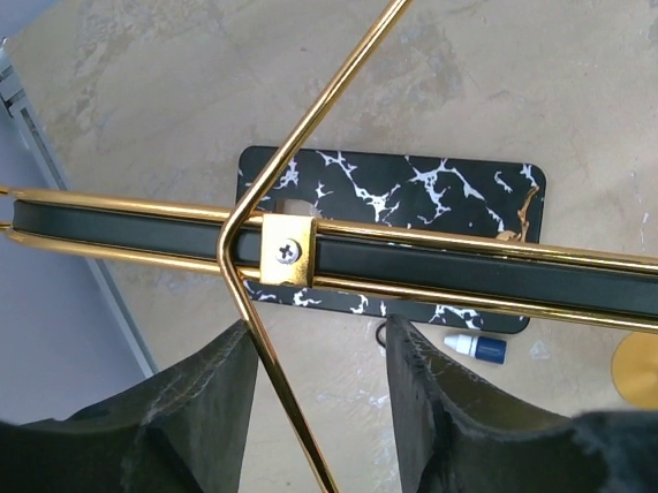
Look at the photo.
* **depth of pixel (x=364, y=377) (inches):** 16.2
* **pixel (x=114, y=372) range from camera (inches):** 18.6
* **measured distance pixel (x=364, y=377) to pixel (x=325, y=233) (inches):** 12.3
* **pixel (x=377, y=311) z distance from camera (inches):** 15.3
